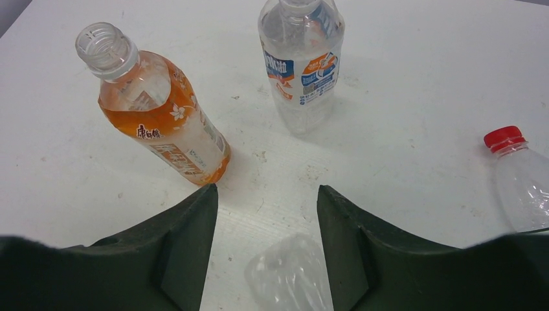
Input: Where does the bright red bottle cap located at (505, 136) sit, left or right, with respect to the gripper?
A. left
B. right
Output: B
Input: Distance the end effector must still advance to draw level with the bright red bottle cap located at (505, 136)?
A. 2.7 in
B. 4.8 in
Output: B
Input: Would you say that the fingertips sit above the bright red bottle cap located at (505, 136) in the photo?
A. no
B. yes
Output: A
